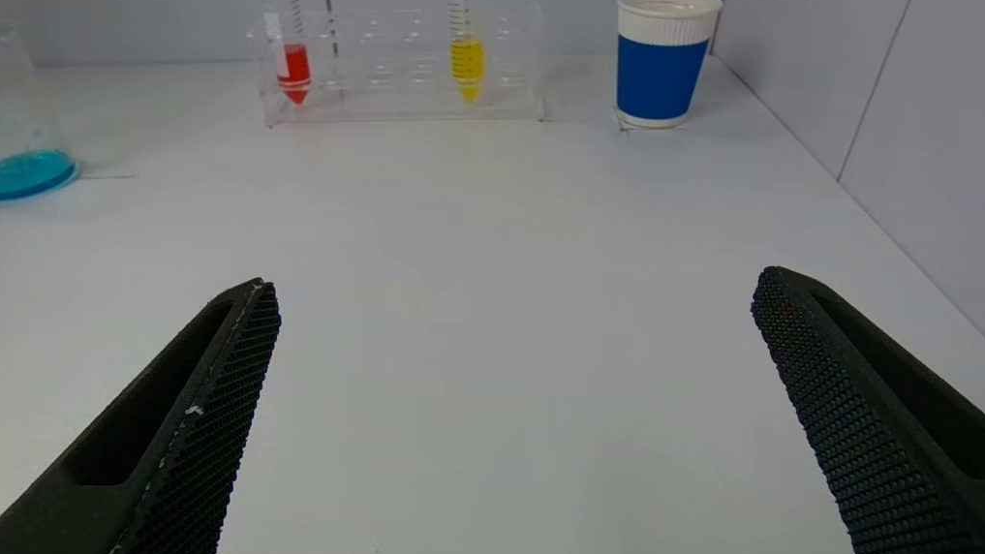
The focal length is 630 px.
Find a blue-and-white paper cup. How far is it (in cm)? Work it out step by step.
Location: (667, 16)
Edge pixels: (618, 57), (703, 58)
Apparent span = √((703 − 618)² + (58 − 57)²) = 85 px
True span ≈ 6.3 cm
Distance = focal length × true span ÷ apparent span = 630 × 6.3 ÷ 85 = 46.7 cm
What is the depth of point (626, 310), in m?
0.334
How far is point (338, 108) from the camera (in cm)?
54.7
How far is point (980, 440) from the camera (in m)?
0.080
